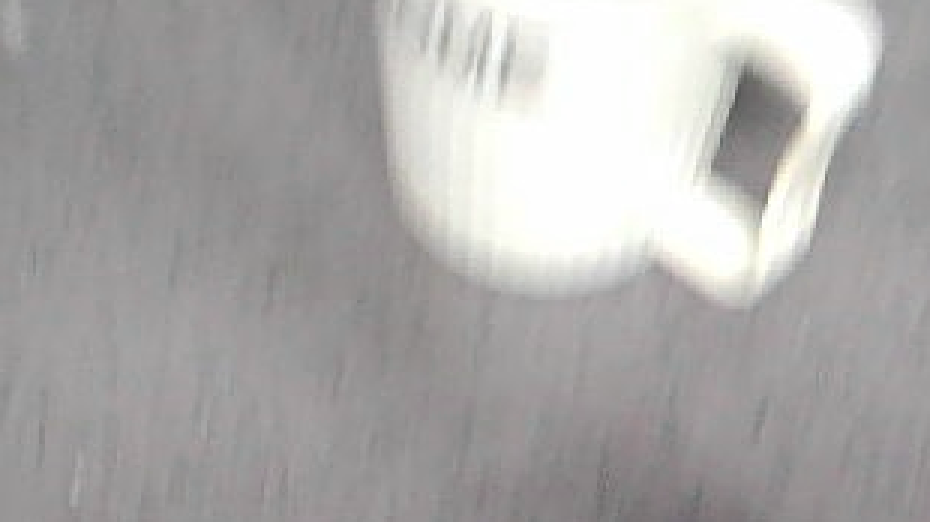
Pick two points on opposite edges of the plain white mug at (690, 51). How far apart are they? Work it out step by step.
Real size ≈ 10.0 cm
Endpoints: (379, 51), (877, 51)
Size in pixels = 877 - 379 = 498 px
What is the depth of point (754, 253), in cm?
32.8
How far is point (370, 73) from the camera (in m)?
0.374
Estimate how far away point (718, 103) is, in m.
0.311
